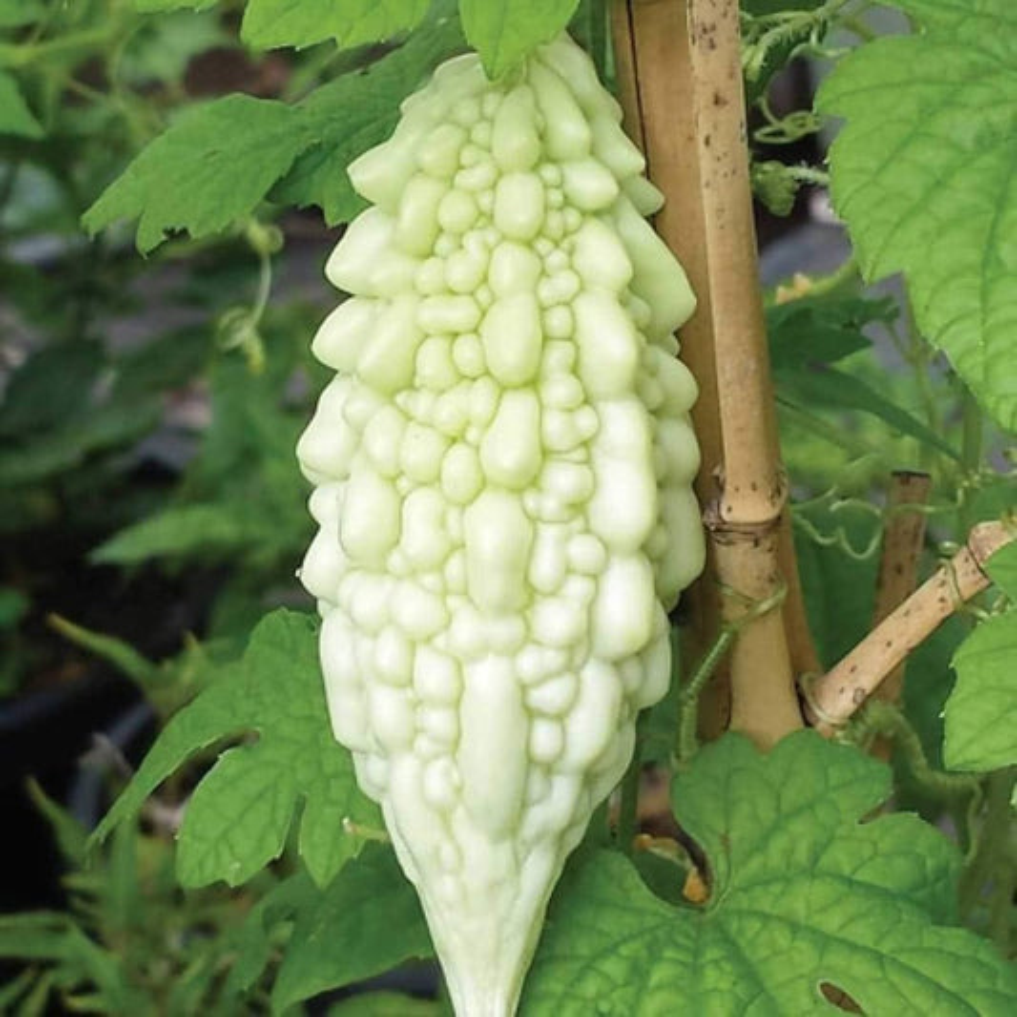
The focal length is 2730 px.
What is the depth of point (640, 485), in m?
0.56
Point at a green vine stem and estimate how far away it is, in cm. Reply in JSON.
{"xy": [708, 670], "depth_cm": 63.3}
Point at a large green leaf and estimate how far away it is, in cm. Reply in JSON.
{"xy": [266, 149], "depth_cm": 66.2}
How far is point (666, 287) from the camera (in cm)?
57.6
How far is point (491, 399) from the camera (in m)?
0.56
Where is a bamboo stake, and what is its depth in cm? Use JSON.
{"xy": [901, 569], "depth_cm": 69.3}
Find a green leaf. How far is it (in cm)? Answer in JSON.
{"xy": [258, 767], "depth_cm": 65.1}
